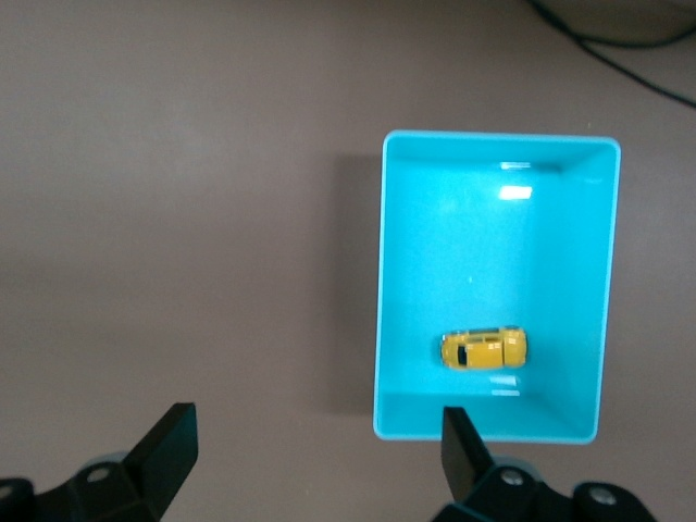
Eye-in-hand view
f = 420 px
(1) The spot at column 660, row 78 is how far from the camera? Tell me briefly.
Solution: Close to 51.3 cm.
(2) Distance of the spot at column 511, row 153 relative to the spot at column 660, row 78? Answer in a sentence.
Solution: It's about 22.7 cm.
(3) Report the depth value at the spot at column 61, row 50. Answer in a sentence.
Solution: The camera is 51.3 cm from the spot at column 61, row 50.
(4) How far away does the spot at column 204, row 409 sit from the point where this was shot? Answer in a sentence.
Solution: It's about 55.1 cm away.
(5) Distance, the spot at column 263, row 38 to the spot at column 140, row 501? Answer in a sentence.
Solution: That's roughly 53.3 cm.
